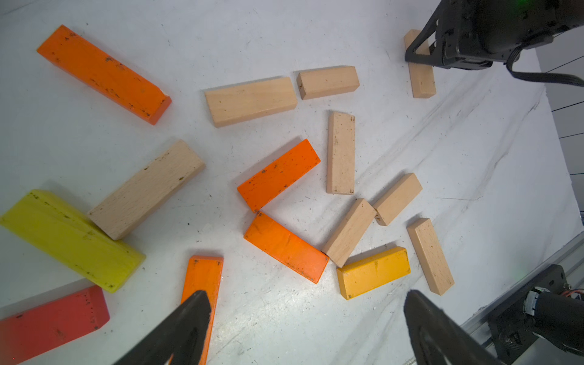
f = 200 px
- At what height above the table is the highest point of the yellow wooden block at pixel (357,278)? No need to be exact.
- Approx. 15 mm
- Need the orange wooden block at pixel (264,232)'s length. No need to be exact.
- Approx. 88 mm
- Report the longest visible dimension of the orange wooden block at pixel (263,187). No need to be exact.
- Approx. 88 mm
